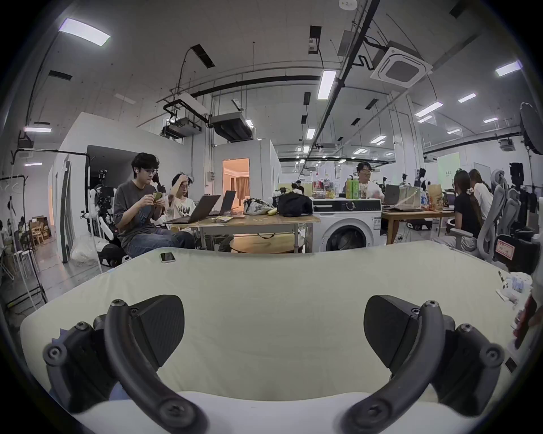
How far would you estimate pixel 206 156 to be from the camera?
5586 millimetres

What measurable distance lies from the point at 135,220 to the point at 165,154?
4.654 metres

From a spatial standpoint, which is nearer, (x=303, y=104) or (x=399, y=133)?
(x=399, y=133)

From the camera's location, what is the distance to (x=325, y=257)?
2.616 feet

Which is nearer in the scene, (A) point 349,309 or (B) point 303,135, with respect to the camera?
(A) point 349,309

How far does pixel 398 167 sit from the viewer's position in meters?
4.951

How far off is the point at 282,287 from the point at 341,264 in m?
0.331

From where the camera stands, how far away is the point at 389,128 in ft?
16.977

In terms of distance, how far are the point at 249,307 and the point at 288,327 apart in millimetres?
133

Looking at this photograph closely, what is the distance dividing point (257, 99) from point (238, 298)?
7.288m

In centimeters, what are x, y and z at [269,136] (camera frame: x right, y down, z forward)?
(-13.1, -402.9, 733.6)

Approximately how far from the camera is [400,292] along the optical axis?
0.383 meters

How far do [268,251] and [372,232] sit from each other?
86.5cm

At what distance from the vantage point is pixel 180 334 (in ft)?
0.245

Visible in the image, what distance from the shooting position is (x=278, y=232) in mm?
1187

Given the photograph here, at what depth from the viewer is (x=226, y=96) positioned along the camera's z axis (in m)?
5.084

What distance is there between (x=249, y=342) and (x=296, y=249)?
98.3 cm

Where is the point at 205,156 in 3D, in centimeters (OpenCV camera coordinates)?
(-250.9, -234.1, 552.1)

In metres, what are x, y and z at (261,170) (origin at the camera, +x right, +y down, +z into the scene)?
(-0.384, -1.799, 6.014)

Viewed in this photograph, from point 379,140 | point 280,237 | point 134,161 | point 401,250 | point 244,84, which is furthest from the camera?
point 379,140

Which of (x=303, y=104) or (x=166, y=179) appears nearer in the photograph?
(x=166, y=179)

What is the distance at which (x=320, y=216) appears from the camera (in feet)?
3.784

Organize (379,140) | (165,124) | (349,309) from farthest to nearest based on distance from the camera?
1. (379,140)
2. (165,124)
3. (349,309)
